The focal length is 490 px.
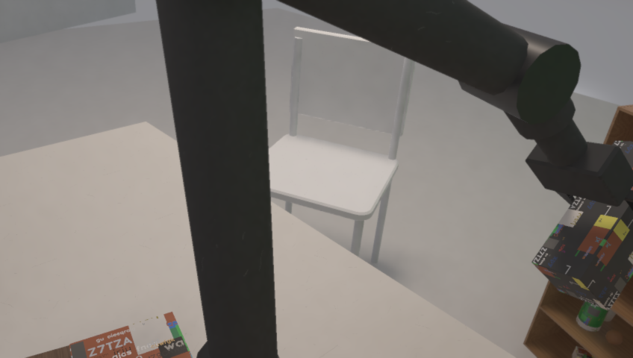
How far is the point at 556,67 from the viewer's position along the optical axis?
17.60 inches

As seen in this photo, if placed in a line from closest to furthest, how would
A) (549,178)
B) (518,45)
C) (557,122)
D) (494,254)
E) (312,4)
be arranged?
(312,4)
(518,45)
(557,122)
(549,178)
(494,254)

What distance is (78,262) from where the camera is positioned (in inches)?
32.00

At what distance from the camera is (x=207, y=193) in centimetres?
31.5

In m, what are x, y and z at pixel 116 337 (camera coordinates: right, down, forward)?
(-0.267, 0.211, 0.656)

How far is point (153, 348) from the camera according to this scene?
645 millimetres

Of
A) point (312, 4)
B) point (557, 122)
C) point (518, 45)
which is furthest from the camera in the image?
point (557, 122)

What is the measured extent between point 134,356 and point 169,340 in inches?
1.84

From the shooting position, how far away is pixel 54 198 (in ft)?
3.178

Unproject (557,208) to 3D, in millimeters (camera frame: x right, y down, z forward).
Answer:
(1193, 146, 2436)

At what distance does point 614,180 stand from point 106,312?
0.681 metres

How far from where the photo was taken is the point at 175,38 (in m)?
0.267

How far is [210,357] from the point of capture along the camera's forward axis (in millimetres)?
413

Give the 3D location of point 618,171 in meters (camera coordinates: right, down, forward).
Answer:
(0.316, -0.008, 0.517)

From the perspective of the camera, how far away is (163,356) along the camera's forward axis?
2.084ft

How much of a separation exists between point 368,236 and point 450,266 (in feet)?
1.168

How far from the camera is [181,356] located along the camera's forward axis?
63.7cm

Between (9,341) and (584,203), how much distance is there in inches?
30.41

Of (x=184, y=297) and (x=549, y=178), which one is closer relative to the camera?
(x=549, y=178)

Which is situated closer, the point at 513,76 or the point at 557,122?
the point at 513,76

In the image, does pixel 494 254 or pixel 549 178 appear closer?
pixel 549 178

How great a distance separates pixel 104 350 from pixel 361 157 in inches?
47.25

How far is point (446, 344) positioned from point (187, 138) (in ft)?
1.858
